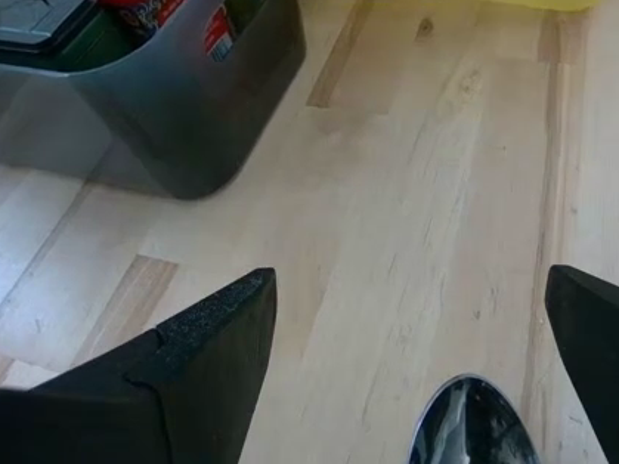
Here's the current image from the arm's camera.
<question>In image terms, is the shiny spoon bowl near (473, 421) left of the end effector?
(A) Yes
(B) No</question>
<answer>B</answer>
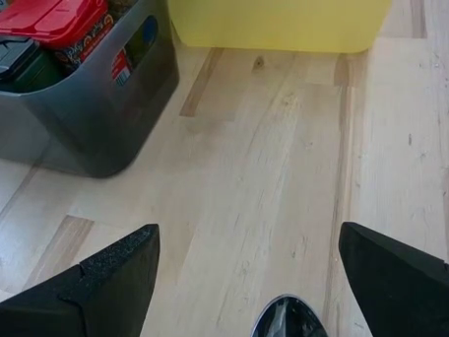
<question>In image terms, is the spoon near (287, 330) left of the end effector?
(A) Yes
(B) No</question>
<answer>B</answer>
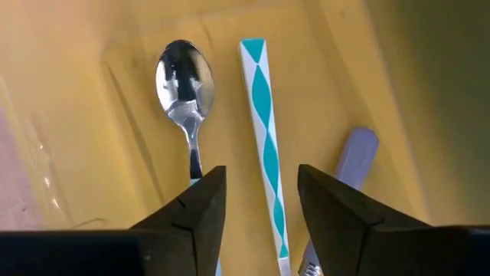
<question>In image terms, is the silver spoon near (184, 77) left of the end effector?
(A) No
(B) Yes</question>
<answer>B</answer>
